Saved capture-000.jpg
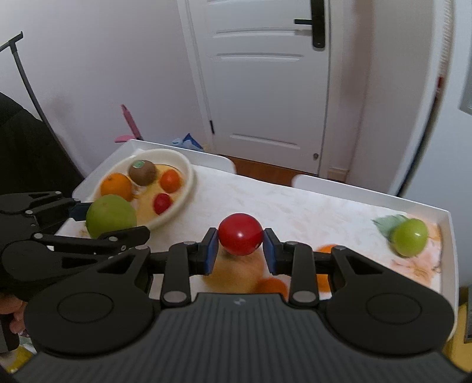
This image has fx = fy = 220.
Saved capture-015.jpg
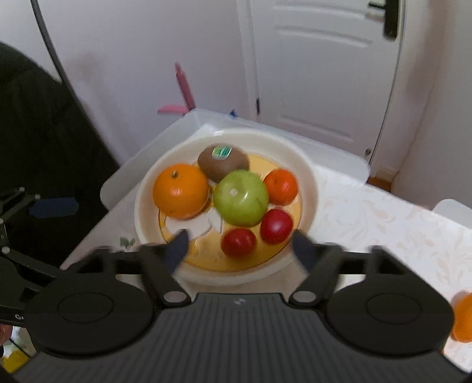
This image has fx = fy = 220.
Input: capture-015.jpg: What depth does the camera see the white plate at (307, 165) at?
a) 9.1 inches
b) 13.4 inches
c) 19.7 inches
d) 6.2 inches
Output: a
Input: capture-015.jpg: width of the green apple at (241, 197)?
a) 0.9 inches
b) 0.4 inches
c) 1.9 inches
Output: c
